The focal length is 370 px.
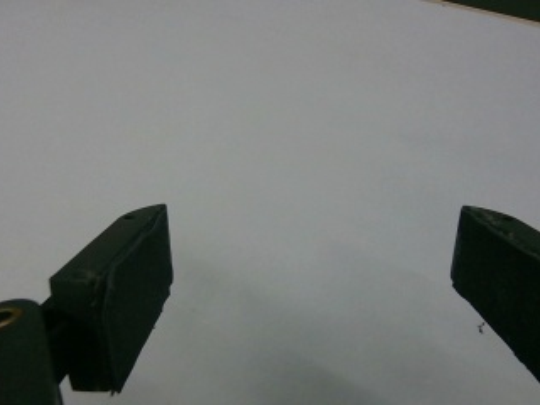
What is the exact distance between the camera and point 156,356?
129 mm

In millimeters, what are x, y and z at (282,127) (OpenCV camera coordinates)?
(8, -45, 218)

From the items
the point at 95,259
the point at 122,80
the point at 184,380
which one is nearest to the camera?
the point at 95,259

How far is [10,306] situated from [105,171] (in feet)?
0.444

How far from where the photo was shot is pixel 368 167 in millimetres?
198

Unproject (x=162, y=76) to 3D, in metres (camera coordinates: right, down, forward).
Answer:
(-0.072, -0.085, 0.250)

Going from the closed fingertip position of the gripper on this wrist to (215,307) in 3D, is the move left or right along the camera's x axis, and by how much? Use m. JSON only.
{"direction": "left", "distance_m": 0.033}

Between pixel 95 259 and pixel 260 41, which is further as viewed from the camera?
pixel 260 41

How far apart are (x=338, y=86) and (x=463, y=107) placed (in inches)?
3.34

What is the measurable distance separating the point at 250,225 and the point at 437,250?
0.280 ft

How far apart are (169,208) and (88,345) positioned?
11.2 cm

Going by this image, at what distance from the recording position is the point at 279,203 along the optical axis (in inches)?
7.01

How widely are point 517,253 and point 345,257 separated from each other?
88 mm

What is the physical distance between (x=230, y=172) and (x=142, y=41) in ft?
0.530

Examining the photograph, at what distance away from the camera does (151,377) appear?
12.4cm

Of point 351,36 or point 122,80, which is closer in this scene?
point 122,80

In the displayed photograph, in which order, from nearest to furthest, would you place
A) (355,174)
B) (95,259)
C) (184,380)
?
(95,259) → (184,380) → (355,174)

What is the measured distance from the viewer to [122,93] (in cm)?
23.4

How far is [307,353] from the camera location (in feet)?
0.431

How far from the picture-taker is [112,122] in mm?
215

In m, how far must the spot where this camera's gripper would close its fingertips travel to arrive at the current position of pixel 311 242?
0.053

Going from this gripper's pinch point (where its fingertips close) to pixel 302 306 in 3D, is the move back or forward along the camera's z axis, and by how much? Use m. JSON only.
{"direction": "forward", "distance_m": 0.031}

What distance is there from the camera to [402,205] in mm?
181

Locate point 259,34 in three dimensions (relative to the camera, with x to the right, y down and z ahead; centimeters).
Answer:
(-0.9, -13.7, 29.9)

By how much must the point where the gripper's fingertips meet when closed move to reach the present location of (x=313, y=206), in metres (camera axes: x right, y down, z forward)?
(0.009, -0.004, 0.066)

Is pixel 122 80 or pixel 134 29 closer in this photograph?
pixel 122 80

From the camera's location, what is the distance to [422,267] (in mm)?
157
